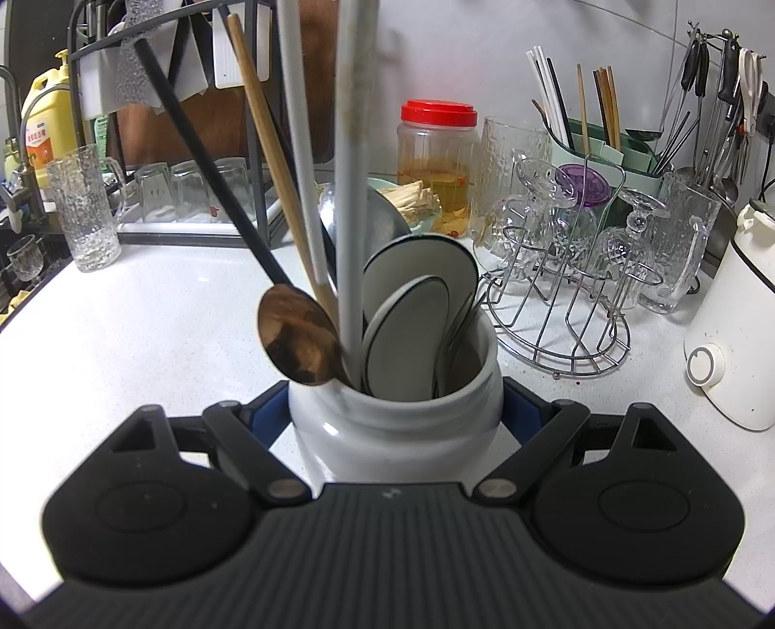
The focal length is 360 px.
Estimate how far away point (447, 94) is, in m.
0.42
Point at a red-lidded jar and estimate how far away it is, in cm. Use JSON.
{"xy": [437, 132], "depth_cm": 37.0}
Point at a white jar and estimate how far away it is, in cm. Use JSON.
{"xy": [353, 438], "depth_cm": 9.2}
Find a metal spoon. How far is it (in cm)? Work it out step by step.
Position in the image: (300, 339)
Edges: (285, 284), (310, 384)
Size in pixels = sqrt((310 - 285)^2 + (384 - 284)^2) = 103 px
Actual size ≈ 2.6 cm
Depth = focal length * actual size / size in pixels = 360 * 2.6 / 103 = 9.1 cm
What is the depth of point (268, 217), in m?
0.41
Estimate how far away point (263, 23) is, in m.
0.28
